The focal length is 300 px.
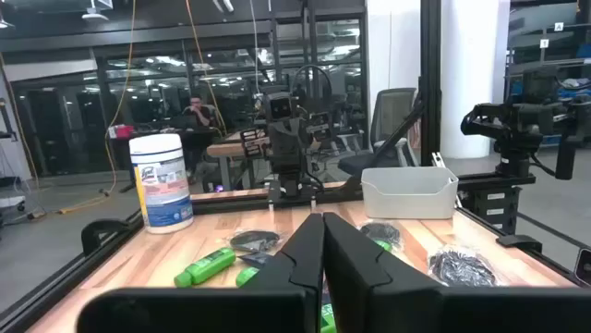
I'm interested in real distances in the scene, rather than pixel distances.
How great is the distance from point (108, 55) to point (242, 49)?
2038 mm

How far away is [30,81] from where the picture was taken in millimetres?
4496

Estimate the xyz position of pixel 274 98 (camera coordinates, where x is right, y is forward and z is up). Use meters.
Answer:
(-0.046, 0.610, 0.145)

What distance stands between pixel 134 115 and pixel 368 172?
4.822 m

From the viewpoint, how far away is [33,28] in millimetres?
4392

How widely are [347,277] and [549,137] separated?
2.975 ft

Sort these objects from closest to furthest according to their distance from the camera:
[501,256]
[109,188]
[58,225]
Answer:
[501,256] < [58,225] < [109,188]

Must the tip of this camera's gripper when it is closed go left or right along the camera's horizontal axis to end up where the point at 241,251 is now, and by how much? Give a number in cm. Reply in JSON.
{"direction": "left", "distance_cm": 11.5}

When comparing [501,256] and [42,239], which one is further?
[42,239]

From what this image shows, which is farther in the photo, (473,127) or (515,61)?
(515,61)

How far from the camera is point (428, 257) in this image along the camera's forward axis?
48.2cm

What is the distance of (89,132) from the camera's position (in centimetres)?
465.4

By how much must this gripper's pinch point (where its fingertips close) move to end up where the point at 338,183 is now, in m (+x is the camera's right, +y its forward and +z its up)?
(0.114, 0.797, -0.023)

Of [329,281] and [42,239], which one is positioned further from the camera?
[42,239]

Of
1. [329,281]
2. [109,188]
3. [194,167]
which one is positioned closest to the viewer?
[329,281]

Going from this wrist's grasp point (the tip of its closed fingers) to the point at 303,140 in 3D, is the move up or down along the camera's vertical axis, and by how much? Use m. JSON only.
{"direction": "up", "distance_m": 0.077}

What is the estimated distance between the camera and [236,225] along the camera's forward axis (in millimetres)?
681

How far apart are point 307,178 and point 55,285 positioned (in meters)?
0.536

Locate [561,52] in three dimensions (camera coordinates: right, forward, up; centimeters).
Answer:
(375.6, 420.6, 166.3)

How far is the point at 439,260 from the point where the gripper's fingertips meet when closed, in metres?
0.431

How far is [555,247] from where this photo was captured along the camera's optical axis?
6.579ft

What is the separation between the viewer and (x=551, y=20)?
13.784ft

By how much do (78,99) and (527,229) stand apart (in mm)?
5867

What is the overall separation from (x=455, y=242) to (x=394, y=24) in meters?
4.613

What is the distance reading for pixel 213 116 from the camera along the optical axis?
4330mm

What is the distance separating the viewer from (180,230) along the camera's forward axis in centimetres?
67.1

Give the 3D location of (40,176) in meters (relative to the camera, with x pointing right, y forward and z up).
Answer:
(-4.129, 4.747, -0.107)
